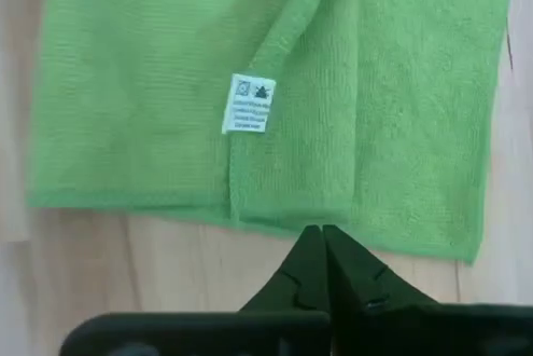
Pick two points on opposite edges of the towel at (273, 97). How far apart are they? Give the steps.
Real size ≈ 19.7 cm
Endpoints: (37, 71), (489, 122)
Size in the image = sqrt((489 - 37)^2 + (122 - 71)^2) = 455 px
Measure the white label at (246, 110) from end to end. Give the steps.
Real size ≈ 2.2 cm
Endpoints: (243, 130), (254, 76)
Size in the image = sqrt((254 - 243)^2 + (130 - 76)^2) = 55 px
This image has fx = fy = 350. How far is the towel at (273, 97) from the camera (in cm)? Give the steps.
Distance = focal length * real size / size in the image = 350 * 19.7 / 455 = 15.2 cm
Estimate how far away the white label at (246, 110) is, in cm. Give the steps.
Distance = focal length * real size / size in the image = 350 * 2.2 / 55 = 14.0 cm
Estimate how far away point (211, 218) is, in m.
0.140
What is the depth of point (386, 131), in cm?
15.7
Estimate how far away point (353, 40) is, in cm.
14.9
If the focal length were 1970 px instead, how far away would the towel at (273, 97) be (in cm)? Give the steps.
Distance = focal length * real size / size in the image = 1970 * 19.7 / 455 = 85.3 cm
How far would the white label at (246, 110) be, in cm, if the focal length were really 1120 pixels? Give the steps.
Distance = focal length * real size / size in the image = 1120 * 2.2 / 55 = 44.8 cm
